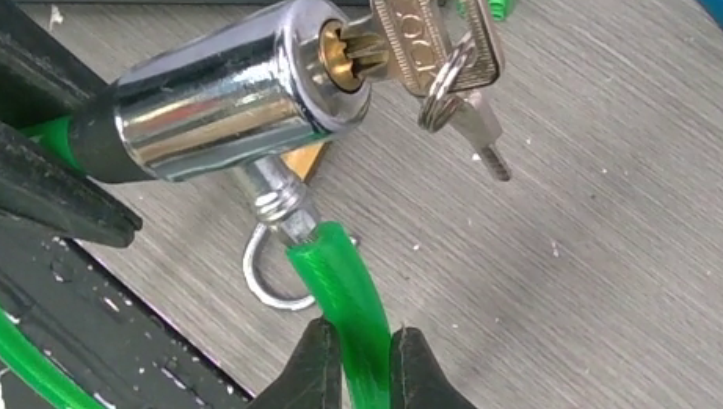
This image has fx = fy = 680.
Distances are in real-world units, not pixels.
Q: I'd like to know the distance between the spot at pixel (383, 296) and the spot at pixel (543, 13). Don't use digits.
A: Eighteen centimetres
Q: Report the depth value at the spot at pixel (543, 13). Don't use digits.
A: Thirty-nine centimetres
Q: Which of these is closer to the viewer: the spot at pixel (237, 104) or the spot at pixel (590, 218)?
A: The spot at pixel (237, 104)
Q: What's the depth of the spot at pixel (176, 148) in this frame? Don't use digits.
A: Eleven centimetres
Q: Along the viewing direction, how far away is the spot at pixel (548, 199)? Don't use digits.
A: Thirty-eight centimetres
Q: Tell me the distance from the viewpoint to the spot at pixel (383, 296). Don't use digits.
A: Thirty-eight centimetres
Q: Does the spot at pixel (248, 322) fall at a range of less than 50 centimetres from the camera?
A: Yes
